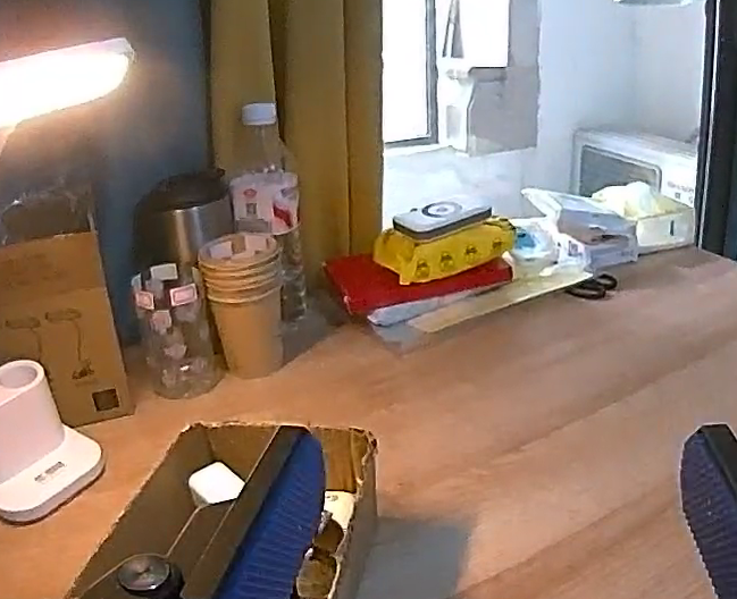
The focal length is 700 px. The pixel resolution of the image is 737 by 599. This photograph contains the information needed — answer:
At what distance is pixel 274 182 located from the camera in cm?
65.8

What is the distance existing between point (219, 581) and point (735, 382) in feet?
1.84

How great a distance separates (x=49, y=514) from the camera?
0.47 metres

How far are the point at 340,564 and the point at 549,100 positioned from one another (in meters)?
2.38

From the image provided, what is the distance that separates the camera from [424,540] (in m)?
0.43

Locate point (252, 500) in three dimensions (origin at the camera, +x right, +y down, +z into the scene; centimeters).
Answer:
(-1.8, 3.0, 10.2)

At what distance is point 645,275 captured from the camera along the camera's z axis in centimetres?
75.4

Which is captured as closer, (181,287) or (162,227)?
(181,287)

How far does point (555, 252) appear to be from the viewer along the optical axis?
2.559 feet

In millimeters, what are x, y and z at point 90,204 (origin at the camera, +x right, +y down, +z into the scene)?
(-255, -80, 599)

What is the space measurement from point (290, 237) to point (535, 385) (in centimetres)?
27.6

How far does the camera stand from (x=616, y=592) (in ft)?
1.19

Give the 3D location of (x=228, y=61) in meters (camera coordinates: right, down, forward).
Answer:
(-0.138, -0.220, 0.629)

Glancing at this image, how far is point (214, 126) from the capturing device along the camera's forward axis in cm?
65.6

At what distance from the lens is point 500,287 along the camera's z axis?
0.74 metres

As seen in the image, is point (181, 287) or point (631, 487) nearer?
point (631, 487)

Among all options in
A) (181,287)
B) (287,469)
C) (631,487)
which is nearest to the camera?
(287,469)

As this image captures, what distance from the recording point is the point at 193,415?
58.5 centimetres

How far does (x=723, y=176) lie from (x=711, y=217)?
9.0 centimetres

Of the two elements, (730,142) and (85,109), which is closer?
(85,109)

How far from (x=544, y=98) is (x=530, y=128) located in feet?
0.41

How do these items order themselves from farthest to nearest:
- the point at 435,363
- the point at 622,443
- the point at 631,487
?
the point at 435,363 → the point at 622,443 → the point at 631,487

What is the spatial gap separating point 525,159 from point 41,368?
226.1 centimetres
